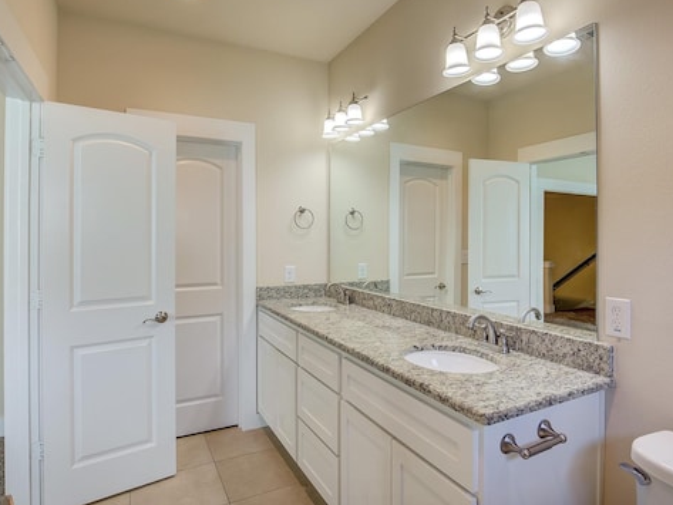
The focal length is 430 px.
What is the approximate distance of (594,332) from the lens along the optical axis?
138 centimetres

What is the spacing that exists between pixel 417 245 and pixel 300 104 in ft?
4.70

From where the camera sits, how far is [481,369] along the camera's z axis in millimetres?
1514

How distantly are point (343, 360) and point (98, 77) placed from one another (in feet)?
7.09

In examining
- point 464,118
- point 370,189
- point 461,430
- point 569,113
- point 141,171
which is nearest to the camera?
point 461,430

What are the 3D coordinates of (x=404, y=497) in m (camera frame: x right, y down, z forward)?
(0.22, 0.77, 1.37)

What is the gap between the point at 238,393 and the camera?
3022mm

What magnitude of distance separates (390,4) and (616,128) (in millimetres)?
1595

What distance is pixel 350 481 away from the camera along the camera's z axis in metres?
1.70

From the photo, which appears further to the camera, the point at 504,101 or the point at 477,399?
the point at 504,101

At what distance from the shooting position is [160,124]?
7.73ft

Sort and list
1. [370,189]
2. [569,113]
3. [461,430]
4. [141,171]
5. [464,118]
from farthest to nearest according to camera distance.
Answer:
1. [370,189]
2. [141,171]
3. [464,118]
4. [569,113]
5. [461,430]

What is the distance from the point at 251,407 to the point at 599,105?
104 inches

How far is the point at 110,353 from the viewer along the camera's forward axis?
7.43ft

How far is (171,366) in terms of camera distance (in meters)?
2.41

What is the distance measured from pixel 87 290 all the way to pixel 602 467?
7.42ft

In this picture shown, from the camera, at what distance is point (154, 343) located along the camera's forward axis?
236 centimetres

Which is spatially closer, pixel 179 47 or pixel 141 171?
pixel 141 171

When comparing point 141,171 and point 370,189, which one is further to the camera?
point 370,189

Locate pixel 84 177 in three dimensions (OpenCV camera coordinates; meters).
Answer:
(-1.20, -0.36, 2.17)

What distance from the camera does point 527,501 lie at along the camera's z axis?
117 cm

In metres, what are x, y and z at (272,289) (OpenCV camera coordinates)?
(-0.42, 0.25, 2.99)

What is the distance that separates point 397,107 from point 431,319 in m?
1.18
